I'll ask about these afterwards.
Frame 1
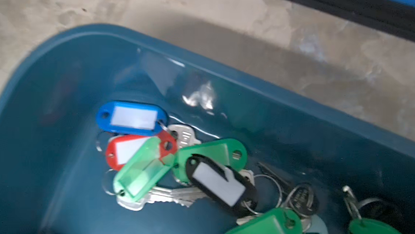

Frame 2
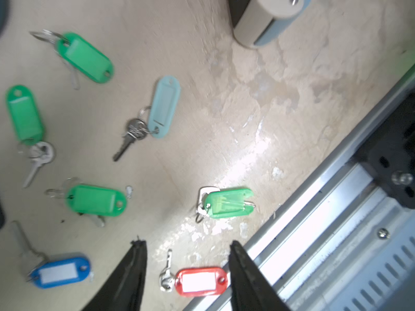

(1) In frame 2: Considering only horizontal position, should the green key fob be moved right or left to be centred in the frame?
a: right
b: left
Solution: a
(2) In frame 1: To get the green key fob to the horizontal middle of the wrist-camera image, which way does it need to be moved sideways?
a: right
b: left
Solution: a
